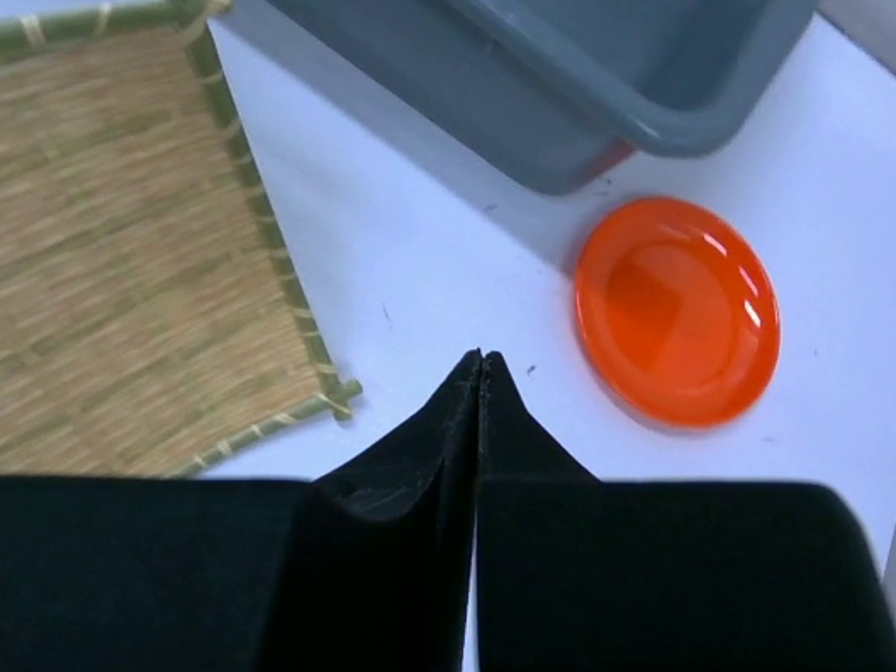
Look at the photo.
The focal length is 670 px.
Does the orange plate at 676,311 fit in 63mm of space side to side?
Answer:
No.
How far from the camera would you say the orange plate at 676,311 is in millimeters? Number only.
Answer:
435
